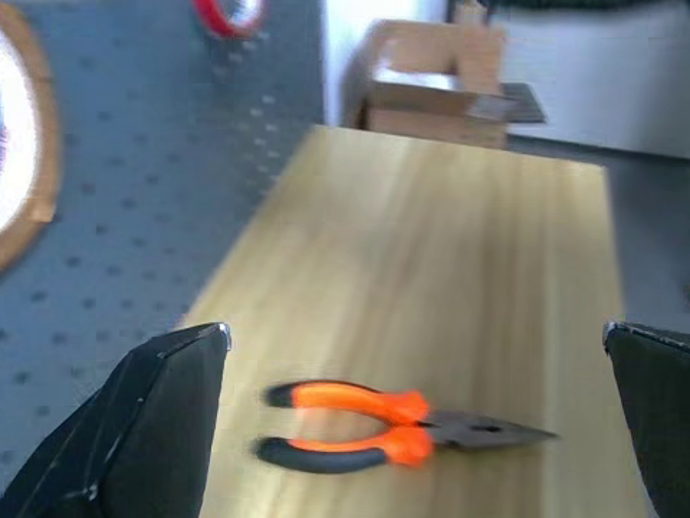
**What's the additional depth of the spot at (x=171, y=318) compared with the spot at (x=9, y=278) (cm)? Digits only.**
12.2

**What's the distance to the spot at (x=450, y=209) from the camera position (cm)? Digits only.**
48.4

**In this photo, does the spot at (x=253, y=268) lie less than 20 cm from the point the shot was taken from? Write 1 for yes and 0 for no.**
0

